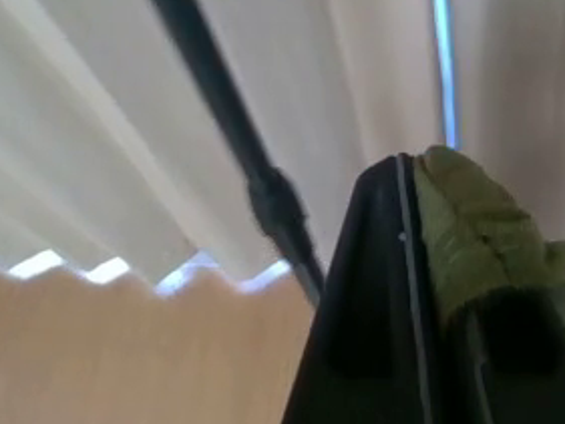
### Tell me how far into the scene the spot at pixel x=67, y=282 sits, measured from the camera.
Around 137.2 cm.

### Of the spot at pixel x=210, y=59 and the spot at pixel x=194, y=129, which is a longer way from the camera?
The spot at pixel x=194, y=129, it's more distant.

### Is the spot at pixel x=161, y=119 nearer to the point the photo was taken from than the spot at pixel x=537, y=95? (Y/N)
N

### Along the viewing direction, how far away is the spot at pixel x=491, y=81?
About 66.7 cm.

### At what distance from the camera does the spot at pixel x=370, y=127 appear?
Its depth is about 82.6 cm.

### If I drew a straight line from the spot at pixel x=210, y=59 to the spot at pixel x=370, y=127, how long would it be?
Roughly 52.1 cm.

